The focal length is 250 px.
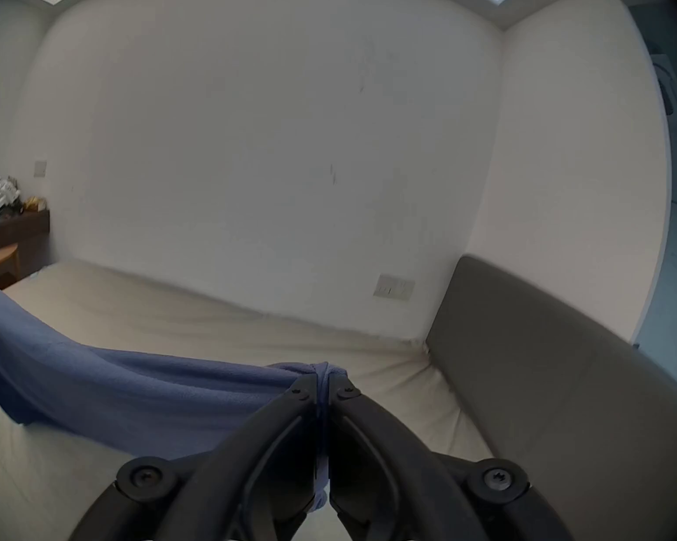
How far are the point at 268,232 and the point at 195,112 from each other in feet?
1.96

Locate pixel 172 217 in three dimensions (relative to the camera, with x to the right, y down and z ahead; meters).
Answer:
(-0.689, -0.226, 0.871)

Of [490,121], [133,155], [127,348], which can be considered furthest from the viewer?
[490,121]

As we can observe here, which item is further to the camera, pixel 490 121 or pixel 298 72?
pixel 490 121

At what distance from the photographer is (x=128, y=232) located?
85.7cm

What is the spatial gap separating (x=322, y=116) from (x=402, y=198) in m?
0.45

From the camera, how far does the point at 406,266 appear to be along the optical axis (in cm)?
104.2

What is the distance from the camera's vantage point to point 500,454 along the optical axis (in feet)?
1.64

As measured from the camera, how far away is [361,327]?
1111 millimetres

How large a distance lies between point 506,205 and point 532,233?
194mm

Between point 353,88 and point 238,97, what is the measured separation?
452 mm

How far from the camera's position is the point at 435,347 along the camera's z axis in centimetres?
102.6

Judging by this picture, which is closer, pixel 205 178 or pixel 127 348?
pixel 127 348

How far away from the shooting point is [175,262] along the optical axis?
3.052 feet

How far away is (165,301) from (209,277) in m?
0.22

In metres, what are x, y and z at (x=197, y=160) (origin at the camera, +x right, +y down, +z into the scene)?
(-0.552, -0.443, 0.818)

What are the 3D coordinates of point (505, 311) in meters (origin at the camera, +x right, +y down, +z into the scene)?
(0.554, 0.132, 0.700)

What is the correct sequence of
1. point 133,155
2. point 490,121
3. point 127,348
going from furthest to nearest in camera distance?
point 490,121, point 133,155, point 127,348

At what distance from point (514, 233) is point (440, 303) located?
47.9cm

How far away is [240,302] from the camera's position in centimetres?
101.7

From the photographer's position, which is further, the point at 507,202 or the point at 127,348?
the point at 507,202

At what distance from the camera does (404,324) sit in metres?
1.13

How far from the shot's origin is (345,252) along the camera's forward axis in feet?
3.27
